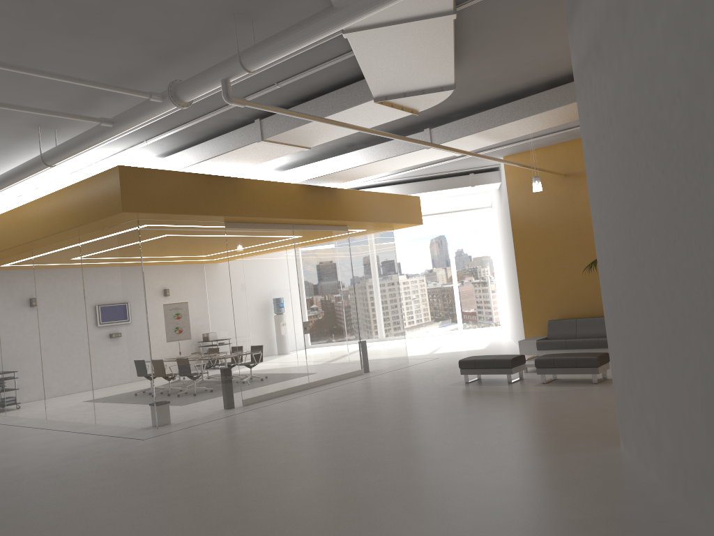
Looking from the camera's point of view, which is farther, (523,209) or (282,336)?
(523,209)

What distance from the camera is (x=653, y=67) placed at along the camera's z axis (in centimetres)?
386

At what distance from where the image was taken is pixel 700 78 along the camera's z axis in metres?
3.20

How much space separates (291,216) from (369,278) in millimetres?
3100

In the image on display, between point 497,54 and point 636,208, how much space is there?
3.85 meters

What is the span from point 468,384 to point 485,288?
11.8 meters

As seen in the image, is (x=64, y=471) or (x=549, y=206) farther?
(x=549, y=206)

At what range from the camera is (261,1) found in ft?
18.8

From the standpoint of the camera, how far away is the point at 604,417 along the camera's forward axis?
714 centimetres

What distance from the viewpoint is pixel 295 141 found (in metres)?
9.26

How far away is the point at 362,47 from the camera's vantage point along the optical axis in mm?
6033

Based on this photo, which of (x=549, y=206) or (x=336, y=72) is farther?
(x=549, y=206)

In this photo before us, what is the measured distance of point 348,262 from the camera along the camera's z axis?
13.6 meters

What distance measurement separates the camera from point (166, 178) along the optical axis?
31.6 feet

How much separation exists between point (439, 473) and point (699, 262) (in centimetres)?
314

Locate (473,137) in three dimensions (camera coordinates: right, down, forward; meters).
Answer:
(1.86, -2.09, 9.93)

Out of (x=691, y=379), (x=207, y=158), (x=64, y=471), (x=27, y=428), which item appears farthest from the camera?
(x=27, y=428)

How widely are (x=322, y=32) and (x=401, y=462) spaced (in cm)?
413

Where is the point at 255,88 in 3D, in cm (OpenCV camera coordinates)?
(-130, -231, 795)

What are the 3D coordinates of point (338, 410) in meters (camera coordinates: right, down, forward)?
(-0.28, 2.18, 9.46)

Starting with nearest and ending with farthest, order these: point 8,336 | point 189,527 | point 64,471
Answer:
point 189,527
point 64,471
point 8,336

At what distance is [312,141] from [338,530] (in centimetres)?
618

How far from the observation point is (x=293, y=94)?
8354 millimetres
